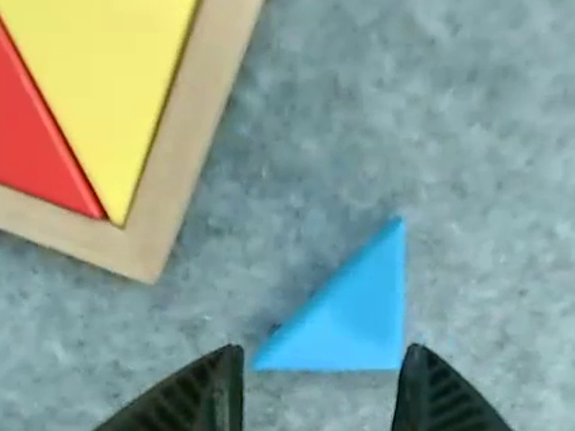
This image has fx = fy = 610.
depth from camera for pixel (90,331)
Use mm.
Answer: 142
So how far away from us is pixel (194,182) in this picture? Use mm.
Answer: 129
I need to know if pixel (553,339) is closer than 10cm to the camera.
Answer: No.
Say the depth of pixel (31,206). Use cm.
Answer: 12.7
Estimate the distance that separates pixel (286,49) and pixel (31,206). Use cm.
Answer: 6.2
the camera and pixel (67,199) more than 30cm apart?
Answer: No.
